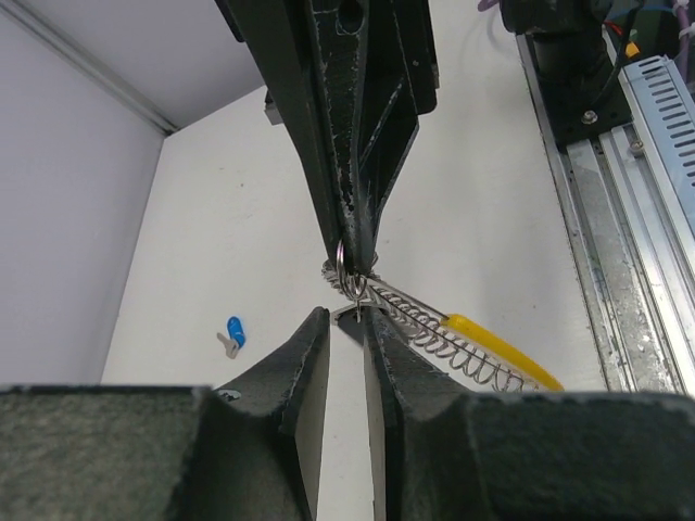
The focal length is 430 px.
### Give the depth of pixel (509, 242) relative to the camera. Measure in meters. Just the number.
0.422

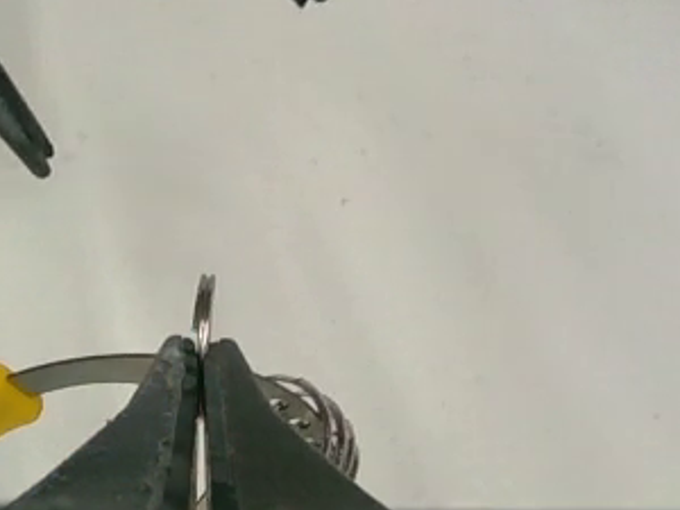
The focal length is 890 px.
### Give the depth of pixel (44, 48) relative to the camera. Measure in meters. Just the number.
0.565

